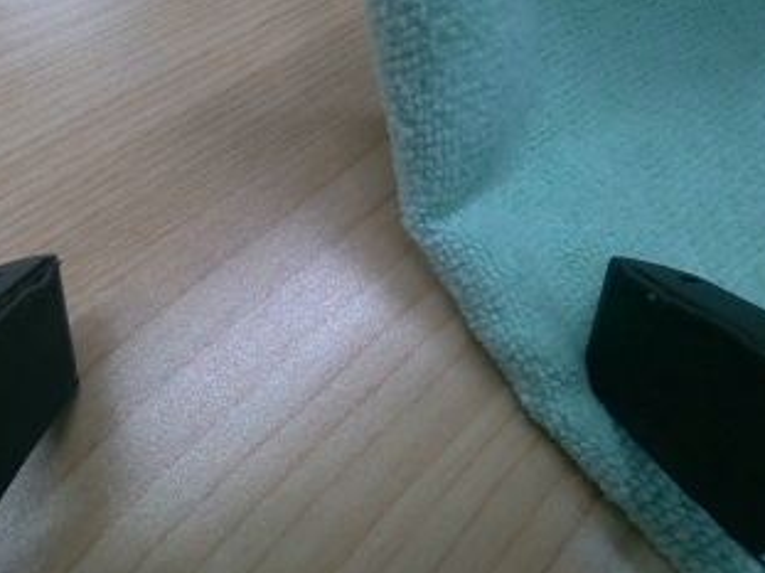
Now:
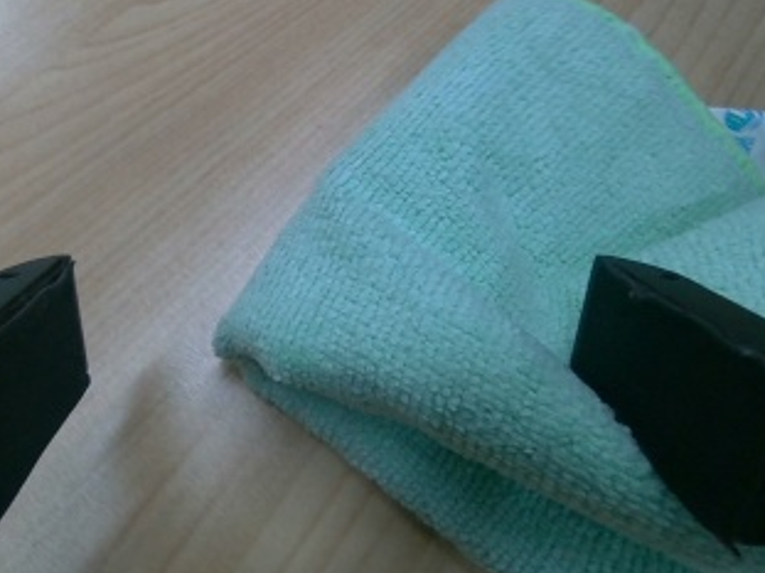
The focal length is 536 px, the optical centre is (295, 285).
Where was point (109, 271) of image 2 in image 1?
[141, 99]
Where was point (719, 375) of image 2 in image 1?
on the gripper
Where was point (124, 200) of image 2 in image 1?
[171, 35]
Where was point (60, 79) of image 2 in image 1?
out of view
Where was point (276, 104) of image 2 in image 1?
out of view
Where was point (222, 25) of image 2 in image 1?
out of view
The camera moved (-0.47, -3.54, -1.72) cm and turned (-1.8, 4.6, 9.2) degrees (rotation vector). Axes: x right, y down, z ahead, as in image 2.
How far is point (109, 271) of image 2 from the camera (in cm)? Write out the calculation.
Match in image 1: (141, 99)
Lens distortion: small
Without the rotation = (141, 99) rotated by (1.8, -4.6, -9.2) degrees = (61, 106)
Disparity in y = 106 - 271 = -165 px
Pixels from centre = 106 - 285 = -179 px
Depth = (focal length × move down - pixels from centre × move ahead) / disparity = (536 × (-3.54) - (-179) × (-1.72)) / (-165) = (-1897.44 - 307.88) / (-165) = -2205.32 / (-165) = 13.4 cm
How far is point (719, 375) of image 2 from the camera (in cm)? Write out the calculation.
Match in image 1: it moves with the camera, so can't triangulate
Depth by eye ≈ 6.5 cm
